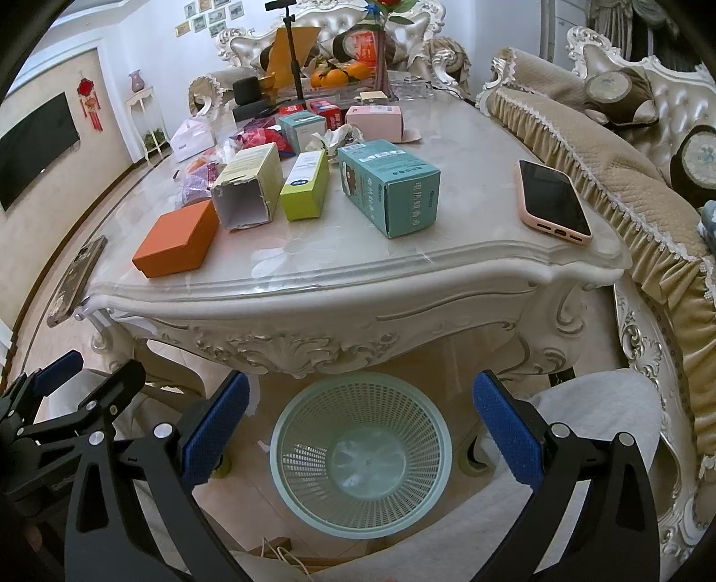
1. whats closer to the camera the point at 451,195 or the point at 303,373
Pretty sure it's the point at 451,195.
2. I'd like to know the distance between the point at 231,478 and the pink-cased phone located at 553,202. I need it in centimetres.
approx 77.9cm
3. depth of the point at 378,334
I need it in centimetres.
29.1cm, roughly.
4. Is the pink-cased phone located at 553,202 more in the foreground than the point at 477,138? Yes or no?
yes
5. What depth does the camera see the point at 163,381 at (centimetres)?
Somewhere near 42.9cm.
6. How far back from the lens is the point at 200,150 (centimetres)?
44.3cm or so.
